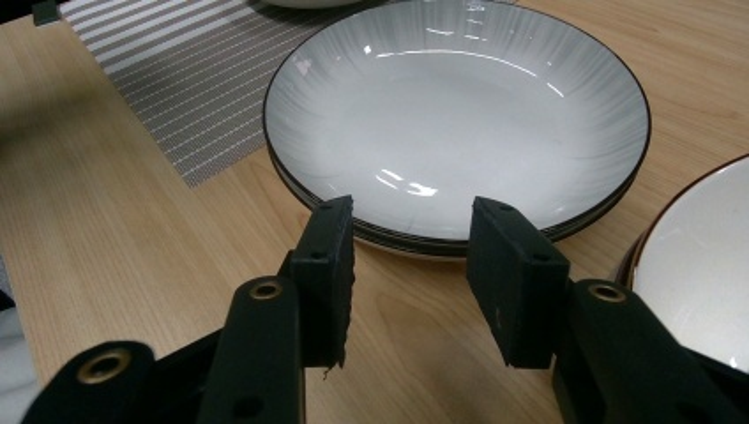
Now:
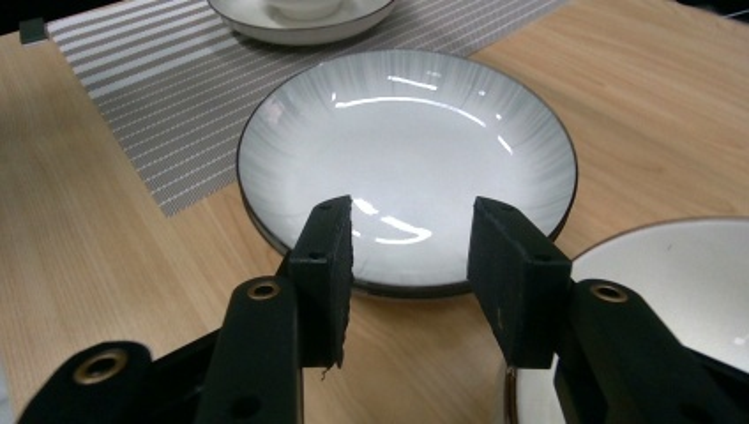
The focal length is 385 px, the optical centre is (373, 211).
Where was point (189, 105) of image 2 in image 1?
[208, 74]
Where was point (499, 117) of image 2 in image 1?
[548, 64]
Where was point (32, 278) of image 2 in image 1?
[55, 254]
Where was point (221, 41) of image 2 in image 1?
[237, 11]
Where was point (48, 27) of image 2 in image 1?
[61, 8]
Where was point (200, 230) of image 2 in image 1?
[226, 199]
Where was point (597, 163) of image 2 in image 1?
[659, 112]
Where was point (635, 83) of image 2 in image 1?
[694, 26]
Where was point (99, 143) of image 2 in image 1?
[117, 118]
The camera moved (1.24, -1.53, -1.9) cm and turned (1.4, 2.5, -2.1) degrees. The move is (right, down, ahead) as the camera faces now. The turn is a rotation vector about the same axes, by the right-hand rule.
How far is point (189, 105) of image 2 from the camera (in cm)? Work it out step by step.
In image 1: (208, 74)
Lens distortion: small
Corrected for the turn = (208, 74) rotated by (-1.4, -2.5, 2.1) degrees = (194, 76)
Disparity in y = 76 − 105 = -29 px
Pixels from centre = 76 − 211 = -135 px
Depth = (focal length × move down − pixels from centre × move ahead) / disparity = (385 × (-1.53) − (-135) × (-1.9)) / (-29) = (-589.05 − 256.5) / (-29) = -845.55 / (-29) = 29.2 cm
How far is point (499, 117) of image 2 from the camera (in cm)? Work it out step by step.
In image 1: (548, 64)
Lens distortion: small
Corrected for the turn = (548, 64) rotated by (-1.4, -2.5, 2.1) degrees = (532, 83)
Disparity in y = 83 − 117 = -34 px
Pixels from centre = 83 − 211 = -128 px
Depth = (focal length × move down − pixels from centre × move ahead) / disparity = (385 × (-1.53) − (-128) × (-1.9)) / (-34) = (-589.05 − 243.2) / (-34) = -832.25 / (-34) = 24.5 cm
